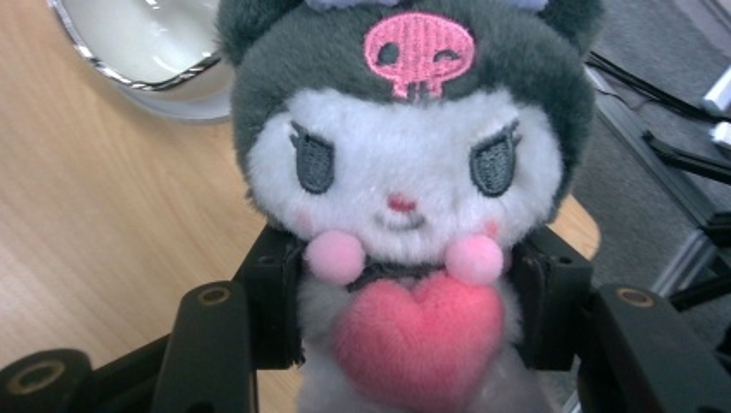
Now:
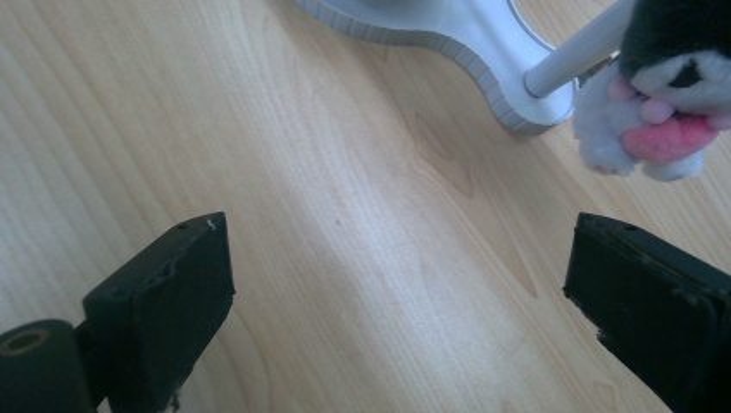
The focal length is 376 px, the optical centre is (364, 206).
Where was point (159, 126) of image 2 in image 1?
[63, 222]
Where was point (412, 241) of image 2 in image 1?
hidden
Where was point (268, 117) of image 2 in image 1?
[137, 199]
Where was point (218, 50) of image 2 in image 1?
[92, 159]
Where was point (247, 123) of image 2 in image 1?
[123, 206]
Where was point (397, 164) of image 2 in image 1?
[236, 211]
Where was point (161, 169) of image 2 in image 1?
[71, 251]
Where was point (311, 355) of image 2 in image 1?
hidden
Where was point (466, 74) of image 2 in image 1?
hidden
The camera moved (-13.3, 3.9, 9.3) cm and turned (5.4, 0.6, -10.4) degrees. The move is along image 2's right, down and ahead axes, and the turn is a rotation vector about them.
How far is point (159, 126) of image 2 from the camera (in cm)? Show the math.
In image 1: (63, 222)
Lens distortion: small
With the camera's turn undone = (63, 222) rotated by (-5.4, -0.6, 10.4) degrees = (55, 202)
Parallax in x = 55 - 159 = -104 px
Pixels from centre = 55 - 364 = -309 px
Depth = (focal length · move right - pixels from centre · move ahead) / parallax = (376 · (-13.3) - (-309) · 9.3) / (-104) = (-5000.8 - (-2873.7)) / (-104) = -2127.1 / (-104) = 20.5 cm
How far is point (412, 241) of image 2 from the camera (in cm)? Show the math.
In image 1: hidden, so can't triangulate
Depth by eye ≈ 21.6 cm
